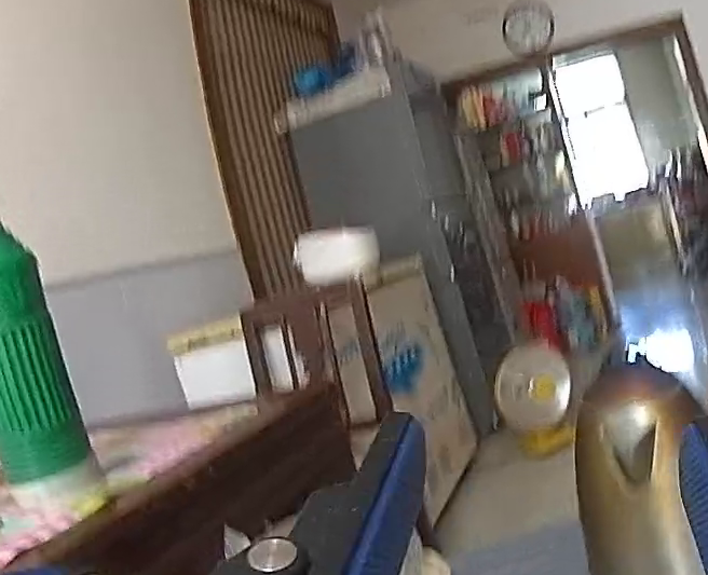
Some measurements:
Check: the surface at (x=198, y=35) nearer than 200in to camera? Yep
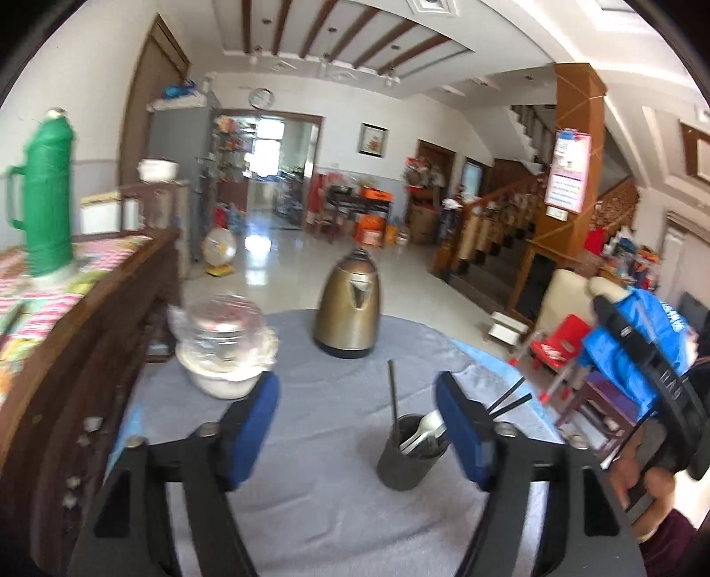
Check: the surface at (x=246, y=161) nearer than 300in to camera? Yep
